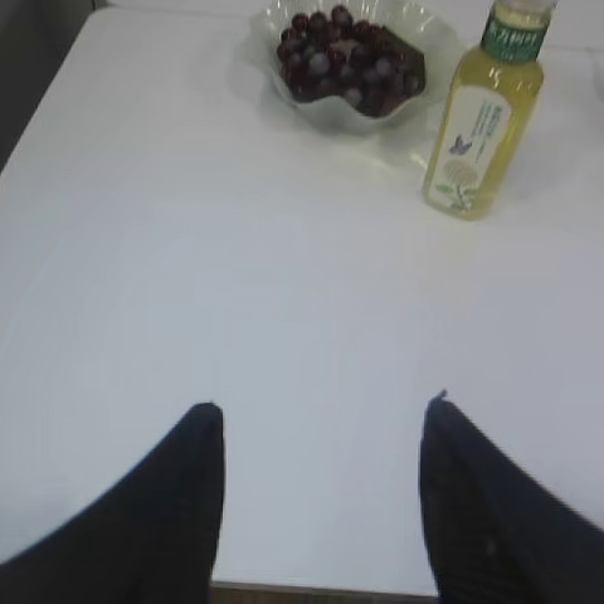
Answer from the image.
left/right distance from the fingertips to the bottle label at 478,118 Right: 110 mm
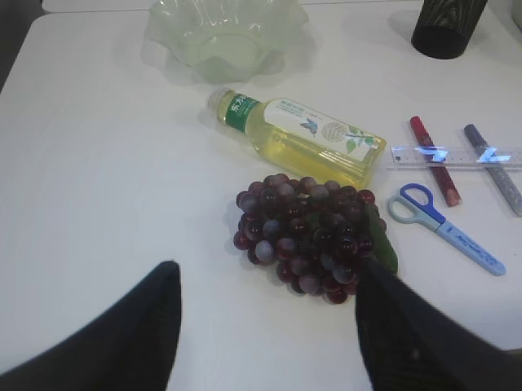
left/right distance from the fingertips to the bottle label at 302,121 Right: 38 mm
